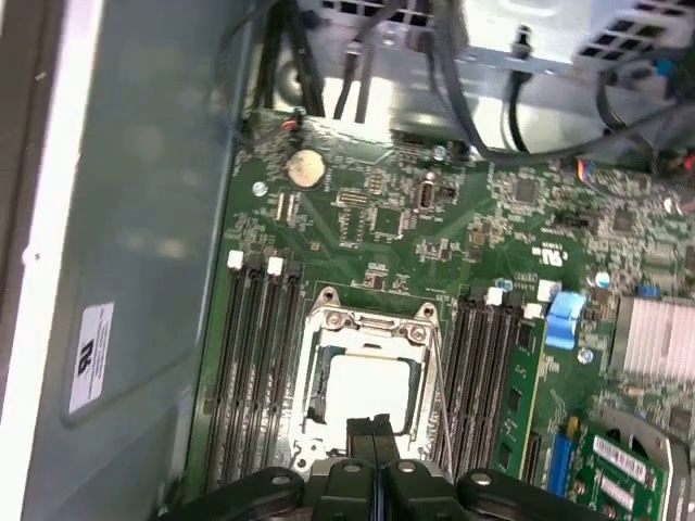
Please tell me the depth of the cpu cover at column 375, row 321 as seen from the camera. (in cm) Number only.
23
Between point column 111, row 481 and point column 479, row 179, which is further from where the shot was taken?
point column 479, row 179
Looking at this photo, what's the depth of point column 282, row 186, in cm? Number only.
24
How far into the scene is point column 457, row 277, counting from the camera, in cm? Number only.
24
